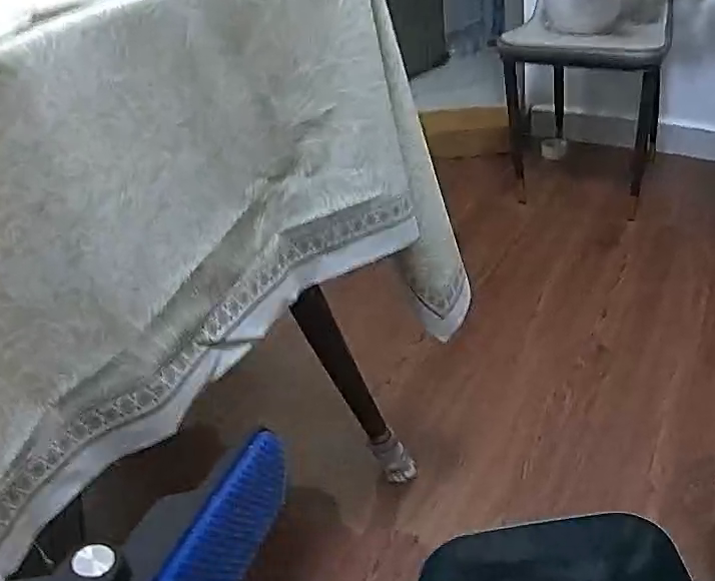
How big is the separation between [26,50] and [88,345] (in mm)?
183

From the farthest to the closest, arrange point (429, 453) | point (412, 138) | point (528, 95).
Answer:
point (528, 95), point (429, 453), point (412, 138)

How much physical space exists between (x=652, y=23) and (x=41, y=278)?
5.159ft

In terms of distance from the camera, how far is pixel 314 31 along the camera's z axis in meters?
0.474

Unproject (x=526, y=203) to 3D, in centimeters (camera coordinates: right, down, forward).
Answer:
(43.4, -22.6, 154.2)

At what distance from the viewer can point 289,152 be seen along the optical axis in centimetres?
50.2

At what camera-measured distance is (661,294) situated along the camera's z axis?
114.4 centimetres

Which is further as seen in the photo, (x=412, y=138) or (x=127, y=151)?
(x=412, y=138)

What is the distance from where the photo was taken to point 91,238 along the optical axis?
36.1cm

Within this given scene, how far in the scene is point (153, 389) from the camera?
0.413 metres

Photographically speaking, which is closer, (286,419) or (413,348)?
(286,419)

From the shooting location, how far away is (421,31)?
2.730m

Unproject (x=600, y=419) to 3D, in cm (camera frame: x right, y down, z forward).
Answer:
(38.1, 21.2, 91.8)

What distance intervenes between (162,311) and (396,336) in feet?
2.646

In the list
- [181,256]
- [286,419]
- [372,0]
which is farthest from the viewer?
[286,419]

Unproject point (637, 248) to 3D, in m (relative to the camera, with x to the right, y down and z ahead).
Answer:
(0.630, -0.093, 1.289)

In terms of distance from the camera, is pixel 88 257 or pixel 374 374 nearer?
pixel 88 257

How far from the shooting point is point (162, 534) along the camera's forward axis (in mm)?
88

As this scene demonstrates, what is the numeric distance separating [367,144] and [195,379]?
25.2cm

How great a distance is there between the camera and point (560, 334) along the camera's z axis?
110.9 centimetres

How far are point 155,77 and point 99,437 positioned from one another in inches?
9.54

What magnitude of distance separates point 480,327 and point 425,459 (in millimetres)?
334

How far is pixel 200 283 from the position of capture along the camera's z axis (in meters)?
0.445
